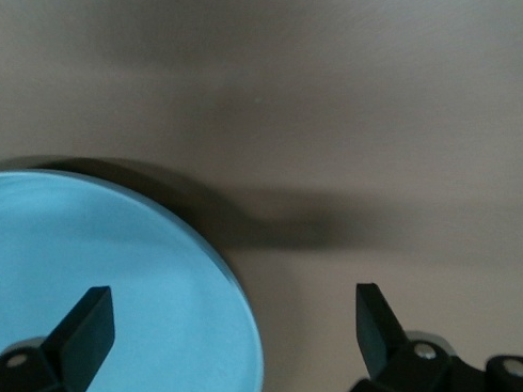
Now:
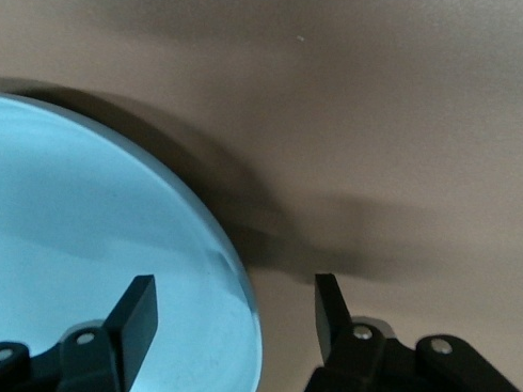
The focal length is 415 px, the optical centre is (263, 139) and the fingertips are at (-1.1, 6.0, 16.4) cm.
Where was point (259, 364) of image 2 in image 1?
[261, 360]
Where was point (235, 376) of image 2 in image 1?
[243, 382]
